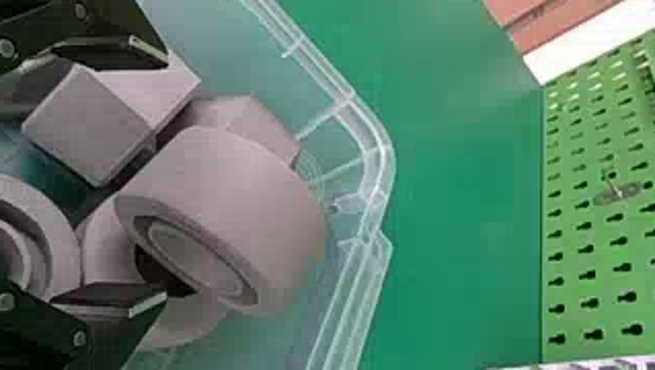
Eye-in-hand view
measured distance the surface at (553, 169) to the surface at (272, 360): 80 centimeters
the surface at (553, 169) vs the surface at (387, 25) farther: the surface at (553, 169)
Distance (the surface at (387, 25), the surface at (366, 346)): 47 centimeters
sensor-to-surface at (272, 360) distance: 22 centimeters
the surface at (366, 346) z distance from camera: 42 centimeters
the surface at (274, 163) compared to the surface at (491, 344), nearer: the surface at (274, 163)
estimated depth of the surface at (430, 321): 49 centimeters
